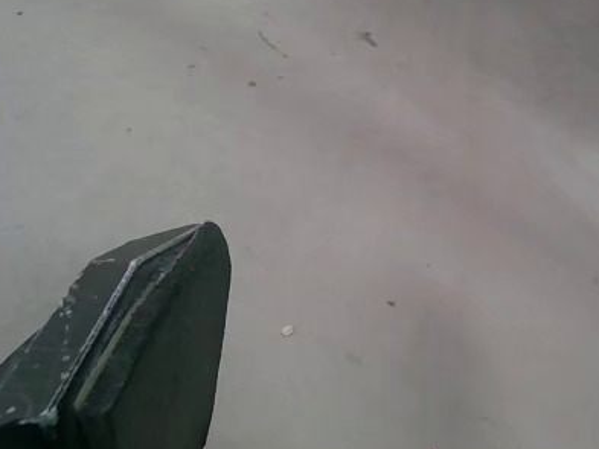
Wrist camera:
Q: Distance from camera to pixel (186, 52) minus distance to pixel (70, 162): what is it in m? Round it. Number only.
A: 0.04
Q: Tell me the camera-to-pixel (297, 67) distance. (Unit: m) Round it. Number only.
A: 0.20
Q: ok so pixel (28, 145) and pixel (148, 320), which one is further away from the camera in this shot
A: pixel (28, 145)
